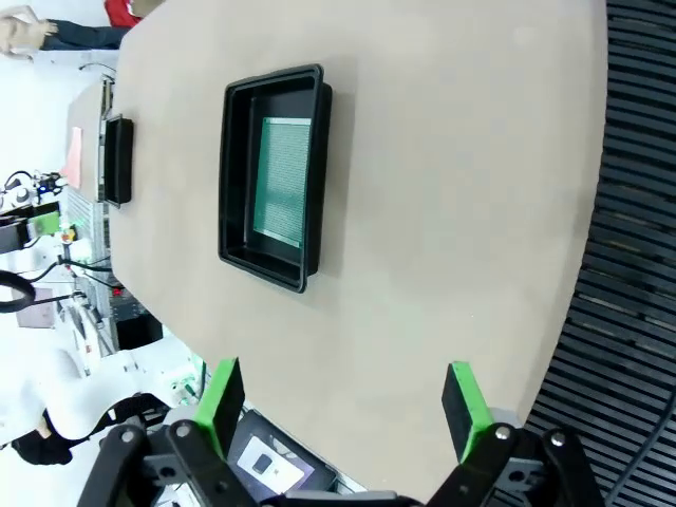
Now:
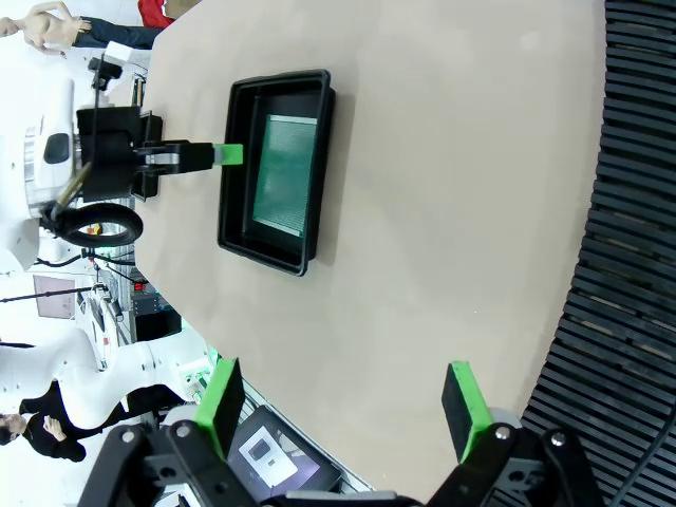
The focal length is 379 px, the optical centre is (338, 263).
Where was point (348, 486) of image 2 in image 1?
[343, 486]
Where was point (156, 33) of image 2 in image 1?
[124, 32]
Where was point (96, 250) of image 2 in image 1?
[72, 257]
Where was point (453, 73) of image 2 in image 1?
[443, 69]
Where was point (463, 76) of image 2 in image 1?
[453, 73]
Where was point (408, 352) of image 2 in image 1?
[403, 357]
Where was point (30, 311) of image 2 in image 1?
[11, 322]
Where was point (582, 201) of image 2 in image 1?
[583, 204]
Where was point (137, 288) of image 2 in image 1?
[115, 294]
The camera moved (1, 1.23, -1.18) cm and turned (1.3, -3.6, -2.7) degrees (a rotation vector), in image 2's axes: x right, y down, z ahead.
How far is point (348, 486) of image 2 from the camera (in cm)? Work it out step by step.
In image 1: (343, 486)
Lens distortion: too large to triangulate
Estimated depth ~ 57.8 cm
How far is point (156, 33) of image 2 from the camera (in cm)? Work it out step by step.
In image 1: (124, 32)
Lens distortion: too large to triangulate
Estimated depth ~ 238.5 cm
